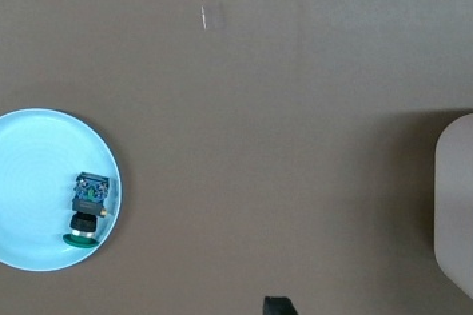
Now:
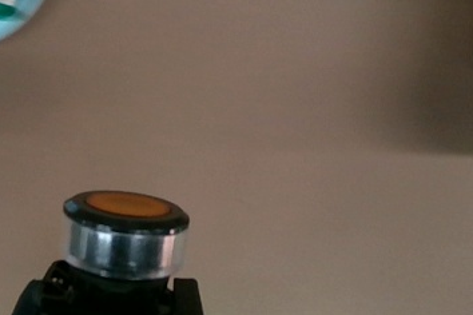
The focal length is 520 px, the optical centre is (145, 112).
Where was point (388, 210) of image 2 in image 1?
out of view
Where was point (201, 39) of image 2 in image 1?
[221, 251]
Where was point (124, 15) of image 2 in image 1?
[167, 238]
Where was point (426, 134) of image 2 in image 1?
[404, 312]
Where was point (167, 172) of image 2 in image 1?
out of view
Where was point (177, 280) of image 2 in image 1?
on the gripper
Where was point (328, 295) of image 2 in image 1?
out of view
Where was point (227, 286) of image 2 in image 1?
out of view
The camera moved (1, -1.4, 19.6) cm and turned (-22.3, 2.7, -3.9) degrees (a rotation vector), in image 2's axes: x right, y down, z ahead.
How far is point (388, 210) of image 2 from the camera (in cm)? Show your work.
In image 1: out of view, so can't triangulate
Depth by eye ≈ 50.2 cm
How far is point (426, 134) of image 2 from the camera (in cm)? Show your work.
In image 1: (404, 312)
Lens distortion: small
Corrected for the turn = (404, 312) rotated by (22.3, -2.7, 3.9) degrees = (351, 113)
Shift in x = 351 − 426 = -75 px
Pixels from centre = 351 − 145 = 206 px
Depth = (focal length × move right − pixels from centre × move ahead) / shift = (520 × 1 − 206 × 19.6) / (-75) = (520 − 4037.6) / (-75) = -3517.6 / (-75) = 46.9 cm
